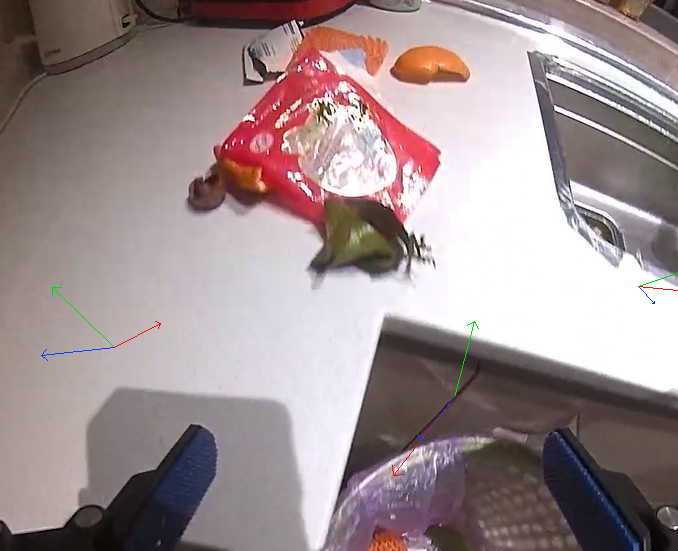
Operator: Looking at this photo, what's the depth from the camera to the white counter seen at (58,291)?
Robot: 20.5 centimeters.
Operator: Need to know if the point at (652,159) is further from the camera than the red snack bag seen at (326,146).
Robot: Yep.
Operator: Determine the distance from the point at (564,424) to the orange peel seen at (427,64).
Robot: 34.5 centimeters.
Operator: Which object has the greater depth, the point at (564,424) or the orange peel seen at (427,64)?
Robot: The orange peel seen at (427,64).
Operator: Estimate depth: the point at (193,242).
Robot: 22.8 centimeters.
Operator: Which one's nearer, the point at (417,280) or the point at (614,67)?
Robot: The point at (417,280).
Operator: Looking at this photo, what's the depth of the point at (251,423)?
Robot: 16.9 centimeters.
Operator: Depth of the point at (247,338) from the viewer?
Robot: 19.3 centimeters.
